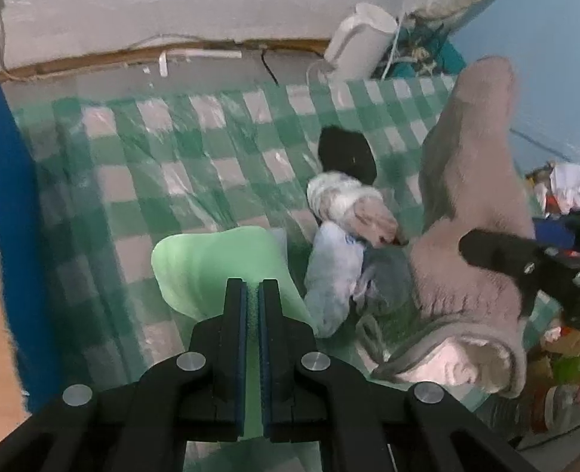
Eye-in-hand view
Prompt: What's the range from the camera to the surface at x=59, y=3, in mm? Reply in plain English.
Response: The surface at x=59, y=3 appears at a camera distance of 560 mm.

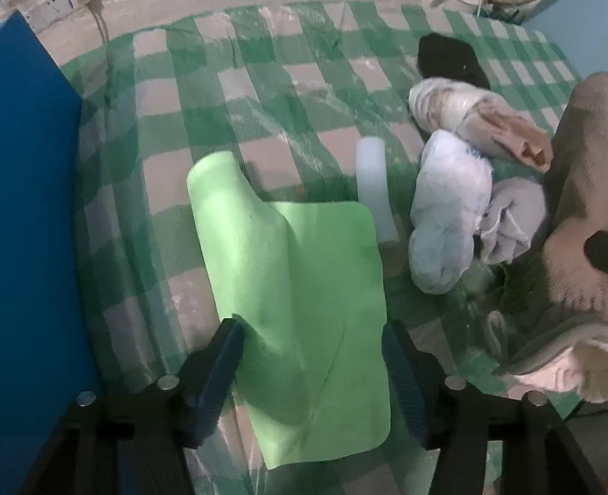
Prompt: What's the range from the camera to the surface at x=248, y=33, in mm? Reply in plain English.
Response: The surface at x=248, y=33 appears at a camera distance of 188 mm.

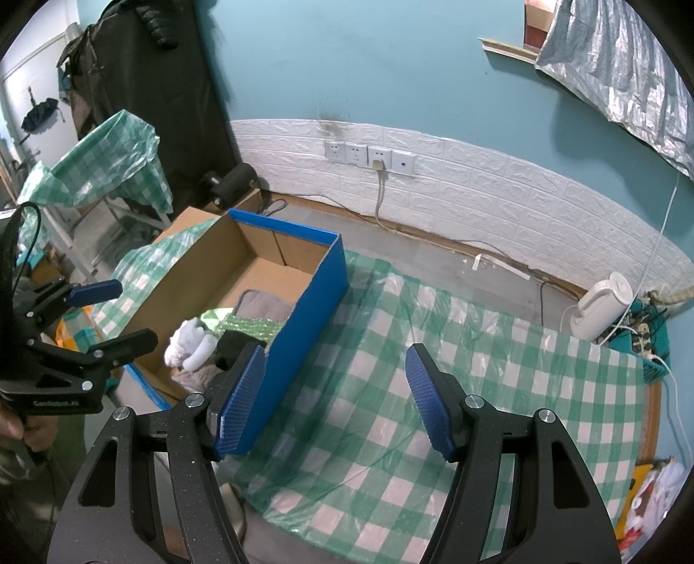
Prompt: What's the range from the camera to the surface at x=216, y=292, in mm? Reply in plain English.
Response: The surface at x=216, y=292 appears at a camera distance of 464 mm.

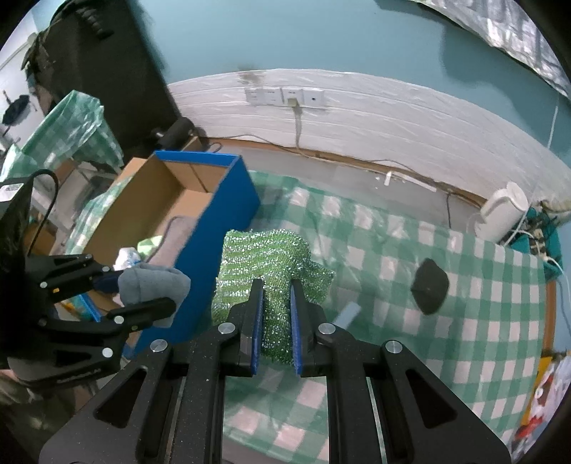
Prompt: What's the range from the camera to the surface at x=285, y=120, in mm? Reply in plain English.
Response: The surface at x=285, y=120 appears at a camera distance of 862 mm.

